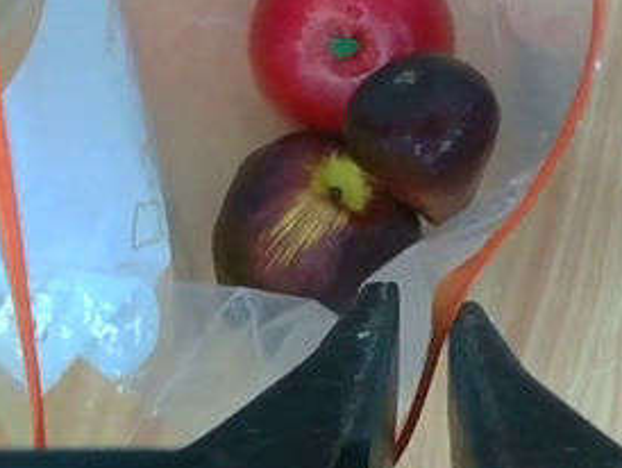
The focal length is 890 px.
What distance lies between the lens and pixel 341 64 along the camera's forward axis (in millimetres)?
311

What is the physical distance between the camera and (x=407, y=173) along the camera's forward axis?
0.288 metres

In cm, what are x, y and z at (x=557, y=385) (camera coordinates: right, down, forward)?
(9.7, 5.9, 34.2)

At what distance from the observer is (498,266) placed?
35.6cm

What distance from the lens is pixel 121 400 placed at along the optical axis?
394 millimetres

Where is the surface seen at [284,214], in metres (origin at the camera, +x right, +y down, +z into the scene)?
(-0.008, -0.007, 0.304)

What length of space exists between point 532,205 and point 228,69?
5.97 inches

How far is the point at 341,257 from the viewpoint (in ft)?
0.988

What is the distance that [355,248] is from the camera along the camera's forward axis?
11.89 inches

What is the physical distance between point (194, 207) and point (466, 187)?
14.7 centimetres

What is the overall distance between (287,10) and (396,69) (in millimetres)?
52

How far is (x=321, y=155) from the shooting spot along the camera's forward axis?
1.018 ft

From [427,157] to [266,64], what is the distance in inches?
3.01

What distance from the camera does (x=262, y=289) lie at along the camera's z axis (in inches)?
11.92

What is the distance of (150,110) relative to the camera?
0.417 meters

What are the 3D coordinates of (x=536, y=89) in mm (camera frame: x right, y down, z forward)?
(95, -61, 365)
